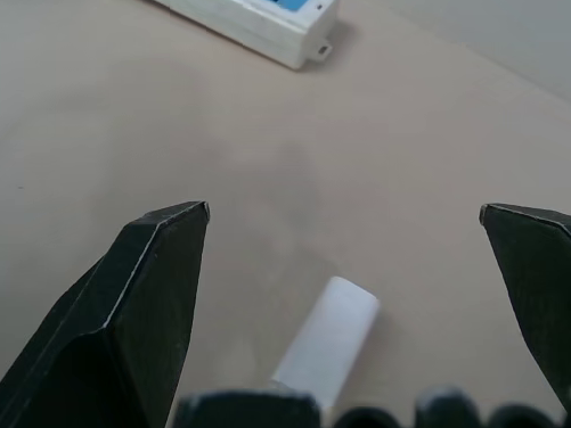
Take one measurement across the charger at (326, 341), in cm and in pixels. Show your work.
Real span ≈ 2.8 cm
Opposite edges: (302, 326), (355, 358)
Apparent span = √((355 - 302)² + (358 - 326)²) = 62 px
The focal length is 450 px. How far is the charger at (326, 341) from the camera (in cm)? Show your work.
Depth = focal length × real span / apparent span = 450 × 2.8 / 62 = 20.3 cm
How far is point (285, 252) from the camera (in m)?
0.23
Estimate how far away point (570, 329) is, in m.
0.07
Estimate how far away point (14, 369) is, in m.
0.06
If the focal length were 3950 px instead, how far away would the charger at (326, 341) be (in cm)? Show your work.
Depth = focal length × real span / apparent span = 3950 × 2.8 / 62 = 178.4 cm
